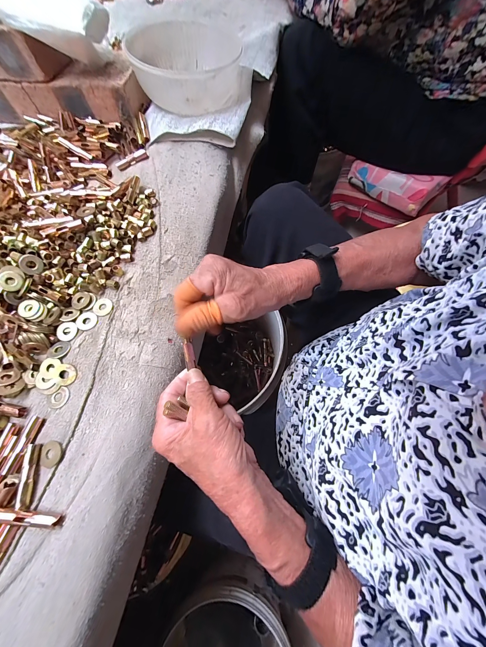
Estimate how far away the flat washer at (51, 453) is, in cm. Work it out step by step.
Edge pixels: (50, 440), (50, 469)
True span ≈ 2.6 cm
Span in pixels = 469 − 440 = 29 px
Focal length ≈ 250 px
Depth = focal length × true span ÷ span in pixels = 250 × 2.6 ÷ 29 = 22.4 cm
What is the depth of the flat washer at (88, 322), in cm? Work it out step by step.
Edge pixels: (75, 321), (98, 321)
True span ≈ 2.5 cm
Span in pixels = 98 − 75 = 23 px
Depth = focal length × true span ÷ span in pixels = 250 × 2.5 ÷ 23 = 27.2 cm
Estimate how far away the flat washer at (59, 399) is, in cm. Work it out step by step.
Edge pixels: (50, 406), (69, 389)
True span ≈ 2.5 cm
Span in pixels = √((69 − 50)² + (406 − 389)²) = 25 px
Depth = focal length × true span ÷ span in pixels = 250 × 2.5 ÷ 25 = 25.0 cm
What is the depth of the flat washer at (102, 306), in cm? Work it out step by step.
Edge pixels: (92, 307), (113, 307)
True span ≈ 2.3 cm
Span in pixels = 113 − 92 = 21 px
Depth = focal length × true span ÷ span in pixels = 250 × 2.3 ÷ 21 = 27.4 cm
